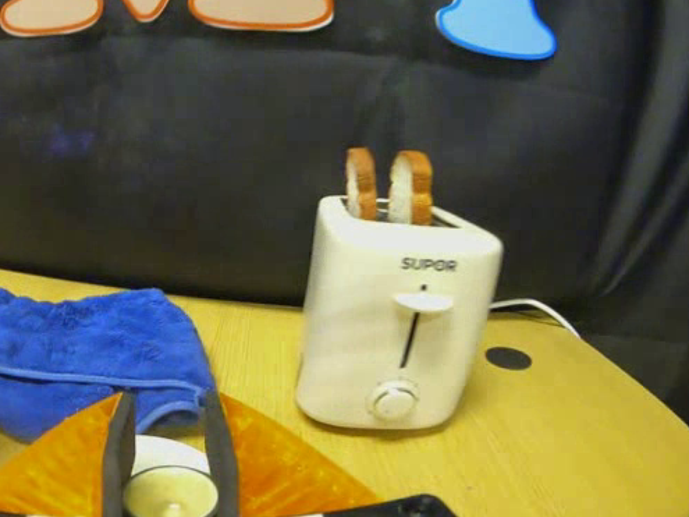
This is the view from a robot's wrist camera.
**Question:** Who is nearer to the camera, the point at <329, 261> or the point at <163, 160>?
Options: the point at <163, 160> | the point at <329, 261>
**Answer:** the point at <329, 261>

**Question:** Who is nearer to the camera, the point at <73, 36> or the point at <478, 199>?
Options: the point at <478, 199> | the point at <73, 36>
**Answer:** the point at <73, 36>

**Question:** Who is nearer to the camera, the point at <426, 269> or the point at <543, 152>?
Options: the point at <426, 269> | the point at <543, 152>
**Answer:** the point at <426, 269>

**Question:** depth from camera for the point at <308, 165>
Options: 92 centimeters | 48 centimeters | 25 centimeters | 13 centimeters
**Answer:** 48 centimeters

**Question:** How far is the point at <478, 199> away from the point at <73, 36>?
Options: 27 centimeters | 52 centimeters
**Answer:** 52 centimeters

**Question:** Determine the distance from the point at <426, 269> to the point at <308, 165>.
Options: 25 centimeters | 15 centimeters
**Answer:** 25 centimeters

